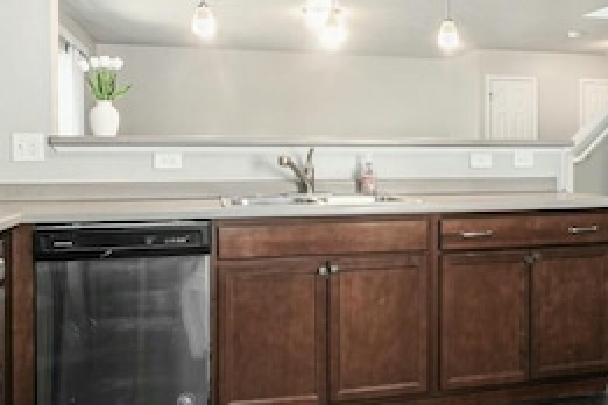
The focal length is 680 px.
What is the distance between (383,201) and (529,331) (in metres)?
0.84

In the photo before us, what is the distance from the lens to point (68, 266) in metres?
2.52

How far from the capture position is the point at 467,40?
7953mm

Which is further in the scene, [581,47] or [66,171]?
[581,47]

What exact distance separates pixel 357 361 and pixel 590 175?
5.46 m

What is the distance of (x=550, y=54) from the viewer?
348 inches

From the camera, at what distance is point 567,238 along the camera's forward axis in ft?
9.35

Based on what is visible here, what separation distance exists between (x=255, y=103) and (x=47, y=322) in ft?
22.1

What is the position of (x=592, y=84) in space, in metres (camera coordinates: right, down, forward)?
(4.04, -1.64, 9.01)

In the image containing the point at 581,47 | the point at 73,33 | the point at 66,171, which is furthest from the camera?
the point at 581,47

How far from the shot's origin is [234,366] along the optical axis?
2648mm

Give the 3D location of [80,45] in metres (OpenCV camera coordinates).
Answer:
(-2.28, -1.66, 7.42)

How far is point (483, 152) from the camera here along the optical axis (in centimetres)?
337

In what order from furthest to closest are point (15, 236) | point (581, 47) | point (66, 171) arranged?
point (581, 47) → point (66, 171) → point (15, 236)

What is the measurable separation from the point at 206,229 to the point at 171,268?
18 cm

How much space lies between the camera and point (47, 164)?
3102 mm

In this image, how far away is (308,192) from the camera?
3152 millimetres

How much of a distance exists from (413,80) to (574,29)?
261 centimetres

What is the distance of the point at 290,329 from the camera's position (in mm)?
2666

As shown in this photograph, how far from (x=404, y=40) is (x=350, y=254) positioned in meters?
5.76

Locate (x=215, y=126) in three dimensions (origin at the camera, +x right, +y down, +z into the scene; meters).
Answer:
(-1.09, -1.00, 9.01)
